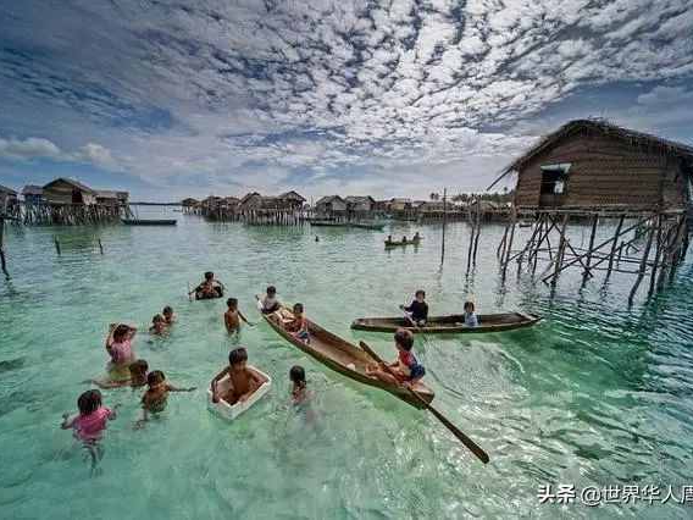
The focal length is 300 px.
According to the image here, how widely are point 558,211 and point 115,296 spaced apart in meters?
21.1

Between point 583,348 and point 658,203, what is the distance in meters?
8.29

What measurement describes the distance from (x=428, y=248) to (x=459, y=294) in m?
17.9

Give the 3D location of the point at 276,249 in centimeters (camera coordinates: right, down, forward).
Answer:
(-674, -98, 2839)

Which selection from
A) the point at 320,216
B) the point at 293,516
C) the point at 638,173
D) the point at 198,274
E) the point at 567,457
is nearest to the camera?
the point at 293,516

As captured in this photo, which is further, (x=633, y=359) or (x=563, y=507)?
(x=633, y=359)

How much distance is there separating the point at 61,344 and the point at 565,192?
20.6 metres

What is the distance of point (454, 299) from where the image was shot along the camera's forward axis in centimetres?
1417

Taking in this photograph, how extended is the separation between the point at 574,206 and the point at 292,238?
29770 mm

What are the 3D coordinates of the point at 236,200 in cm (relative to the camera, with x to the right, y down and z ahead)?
(-2608, -1392, 6987)

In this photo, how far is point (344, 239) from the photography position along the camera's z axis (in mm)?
37594

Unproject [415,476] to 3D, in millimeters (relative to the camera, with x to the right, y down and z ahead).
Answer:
(1048, 3309, 4544)

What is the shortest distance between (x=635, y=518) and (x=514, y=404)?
233 centimetres

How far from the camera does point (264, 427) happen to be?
5.38 metres

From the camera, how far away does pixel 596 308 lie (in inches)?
484

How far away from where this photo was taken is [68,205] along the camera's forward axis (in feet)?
152

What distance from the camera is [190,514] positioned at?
3938mm

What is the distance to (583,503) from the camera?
4153mm

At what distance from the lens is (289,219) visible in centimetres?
6769

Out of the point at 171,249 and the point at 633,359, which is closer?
the point at 633,359

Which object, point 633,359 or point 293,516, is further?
point 633,359

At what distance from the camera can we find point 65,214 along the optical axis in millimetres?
47148

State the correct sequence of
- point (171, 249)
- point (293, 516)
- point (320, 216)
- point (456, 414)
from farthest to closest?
point (320, 216) → point (171, 249) → point (456, 414) → point (293, 516)
